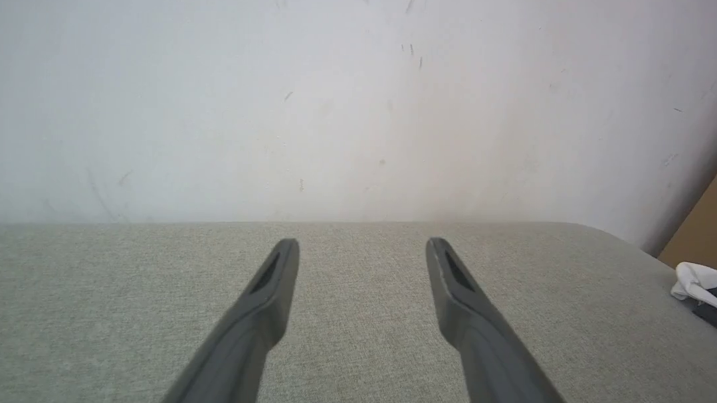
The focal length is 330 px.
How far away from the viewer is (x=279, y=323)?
0.272ft

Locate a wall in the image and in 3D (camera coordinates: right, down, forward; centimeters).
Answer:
(349, 89), at (-1.4, -15.4, 45.3)

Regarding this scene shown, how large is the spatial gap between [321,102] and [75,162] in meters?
0.31

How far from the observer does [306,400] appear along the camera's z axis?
7.11 inches

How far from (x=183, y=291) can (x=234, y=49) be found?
28.8cm

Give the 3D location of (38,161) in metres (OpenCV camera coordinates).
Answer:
(-0.382, -0.048, 0.394)

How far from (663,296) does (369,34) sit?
480mm

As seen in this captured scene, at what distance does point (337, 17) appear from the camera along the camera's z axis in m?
0.40

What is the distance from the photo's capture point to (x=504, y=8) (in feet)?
1.50

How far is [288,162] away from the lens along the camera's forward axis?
480mm

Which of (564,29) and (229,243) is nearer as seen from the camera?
(229,243)

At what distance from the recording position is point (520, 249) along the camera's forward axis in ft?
1.32

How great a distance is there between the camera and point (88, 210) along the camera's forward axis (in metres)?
0.44

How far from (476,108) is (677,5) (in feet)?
1.43

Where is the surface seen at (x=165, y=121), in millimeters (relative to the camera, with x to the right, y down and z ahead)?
(-238, -99, 410)

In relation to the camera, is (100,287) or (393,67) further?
(393,67)

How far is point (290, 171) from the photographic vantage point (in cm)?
48.8

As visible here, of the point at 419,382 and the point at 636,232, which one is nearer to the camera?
the point at 419,382
